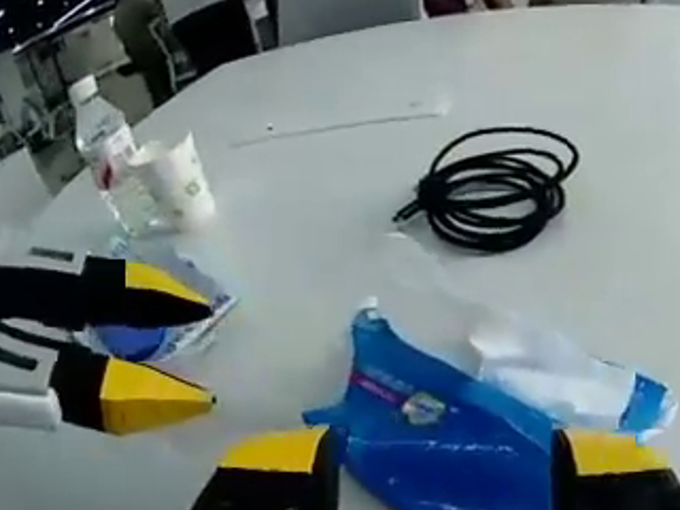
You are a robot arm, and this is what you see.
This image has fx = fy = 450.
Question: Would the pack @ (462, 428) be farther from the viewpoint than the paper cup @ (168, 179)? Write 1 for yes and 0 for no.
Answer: 0

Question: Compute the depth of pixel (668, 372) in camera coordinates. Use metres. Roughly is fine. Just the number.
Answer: 0.18

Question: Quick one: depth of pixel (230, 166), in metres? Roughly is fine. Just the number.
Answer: 0.54

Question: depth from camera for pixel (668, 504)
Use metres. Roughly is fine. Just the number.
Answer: 0.06

